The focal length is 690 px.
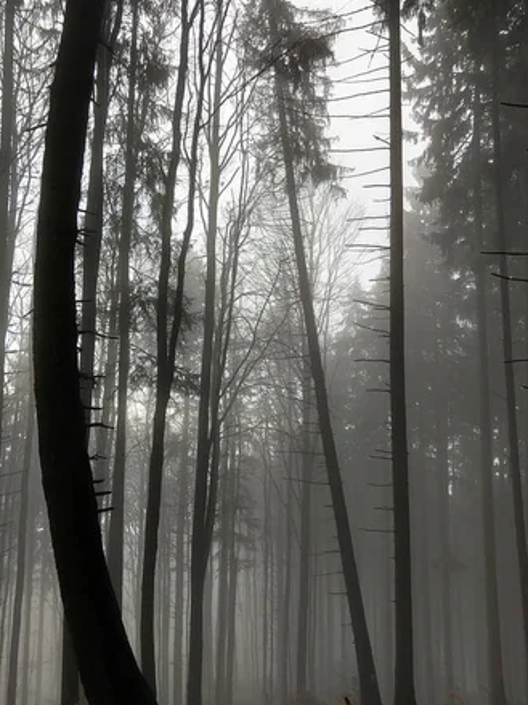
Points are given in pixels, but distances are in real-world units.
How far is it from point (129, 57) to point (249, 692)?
30535 mm

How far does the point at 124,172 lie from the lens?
1120cm

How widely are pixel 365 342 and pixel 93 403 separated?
1354cm

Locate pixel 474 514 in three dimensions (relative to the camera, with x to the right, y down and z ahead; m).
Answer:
(8.87, 6.86, 28.97)

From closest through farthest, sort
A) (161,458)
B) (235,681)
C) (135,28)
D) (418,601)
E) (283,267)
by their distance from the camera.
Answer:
(161,458) → (135,28) → (283,267) → (418,601) → (235,681)

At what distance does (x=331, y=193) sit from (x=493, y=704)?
41.5 feet

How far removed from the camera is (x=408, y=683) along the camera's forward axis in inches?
383

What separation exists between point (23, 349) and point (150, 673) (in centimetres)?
901

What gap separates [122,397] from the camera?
38.0 ft

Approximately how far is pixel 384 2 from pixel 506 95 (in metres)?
4.59

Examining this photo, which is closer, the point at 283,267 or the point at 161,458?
the point at 161,458

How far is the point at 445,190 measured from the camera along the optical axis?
16817 millimetres

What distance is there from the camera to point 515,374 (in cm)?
2019

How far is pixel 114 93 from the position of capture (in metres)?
10.5

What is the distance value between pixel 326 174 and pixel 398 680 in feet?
29.4

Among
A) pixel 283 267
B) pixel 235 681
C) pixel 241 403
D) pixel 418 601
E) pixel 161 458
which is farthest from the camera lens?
pixel 235 681

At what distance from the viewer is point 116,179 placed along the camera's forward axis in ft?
36.8

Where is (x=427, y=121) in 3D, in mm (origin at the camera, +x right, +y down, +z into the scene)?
(4296, -6060, 18576)

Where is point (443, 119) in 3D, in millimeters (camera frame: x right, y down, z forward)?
(4356, -5633, 17162)

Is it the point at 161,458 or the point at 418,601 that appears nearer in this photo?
the point at 161,458

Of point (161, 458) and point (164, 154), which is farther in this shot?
point (164, 154)

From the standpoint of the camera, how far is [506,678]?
24.5 metres

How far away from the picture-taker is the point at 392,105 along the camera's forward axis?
1096 cm
